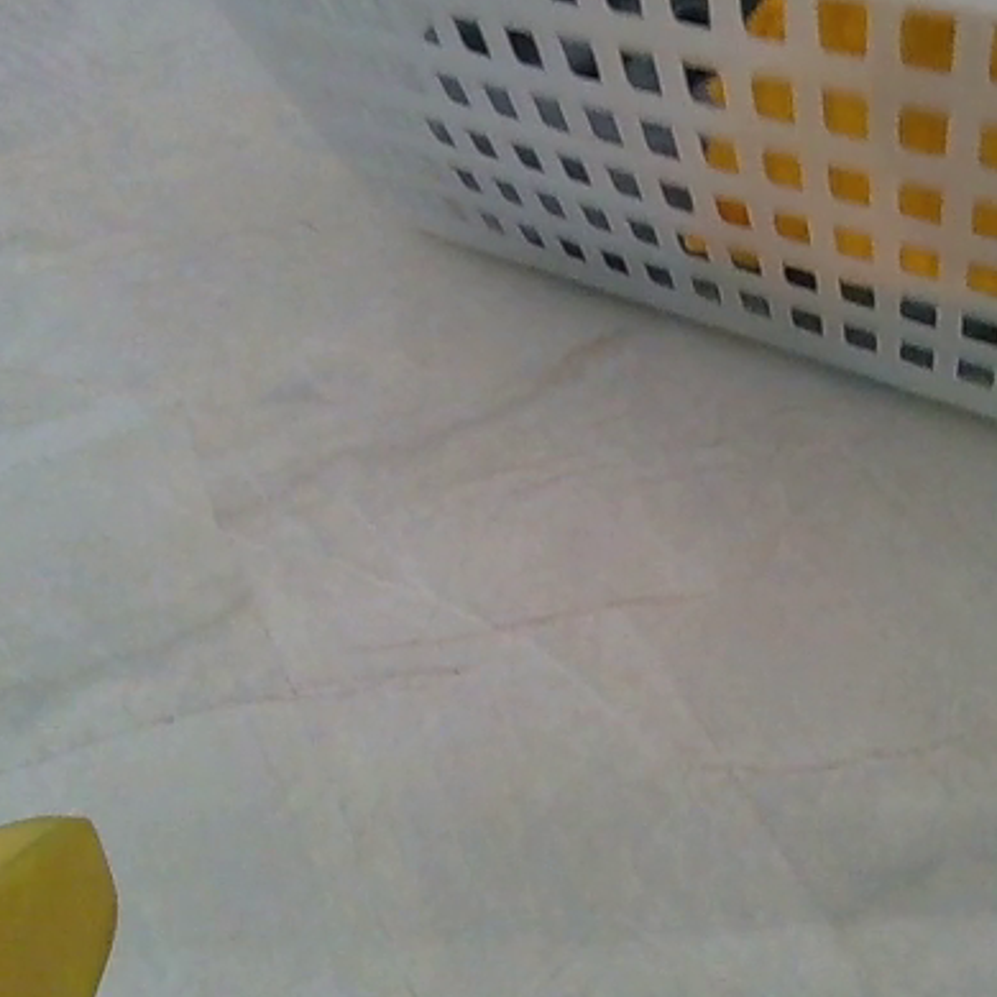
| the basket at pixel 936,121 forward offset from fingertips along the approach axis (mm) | 68 |
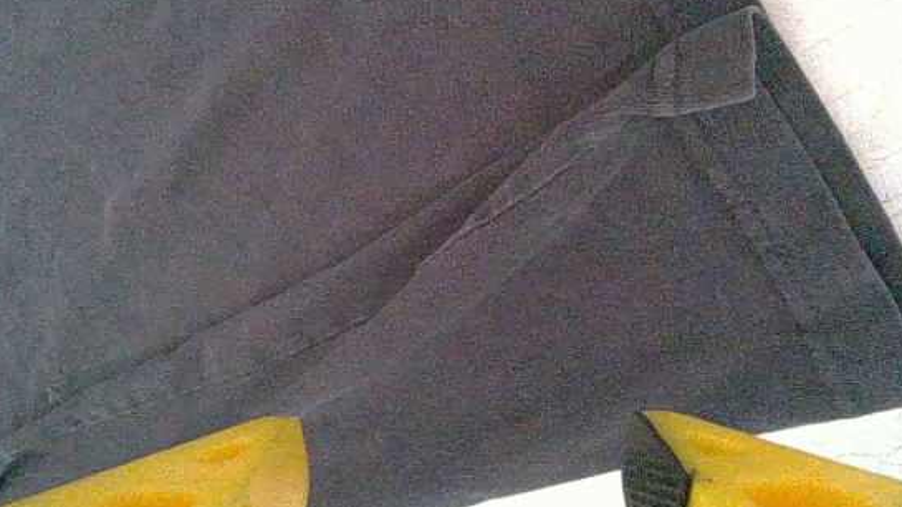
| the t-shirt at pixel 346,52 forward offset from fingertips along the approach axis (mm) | 131 |
